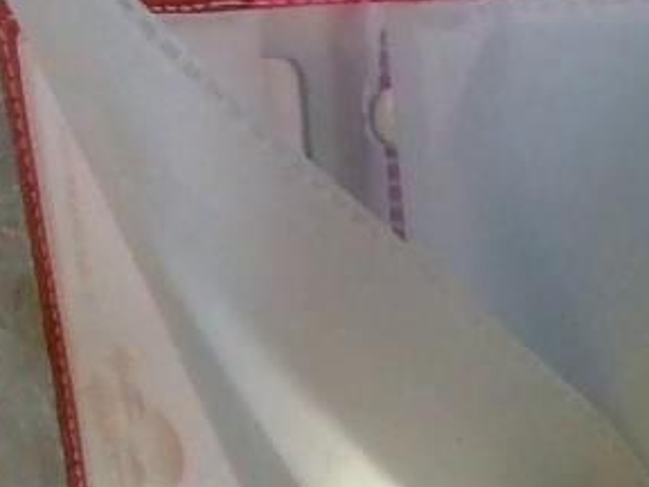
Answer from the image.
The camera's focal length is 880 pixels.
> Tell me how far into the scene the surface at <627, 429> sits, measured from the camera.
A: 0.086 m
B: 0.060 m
A
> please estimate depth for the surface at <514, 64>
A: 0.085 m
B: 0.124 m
A
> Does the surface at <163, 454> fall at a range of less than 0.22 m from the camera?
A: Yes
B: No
A
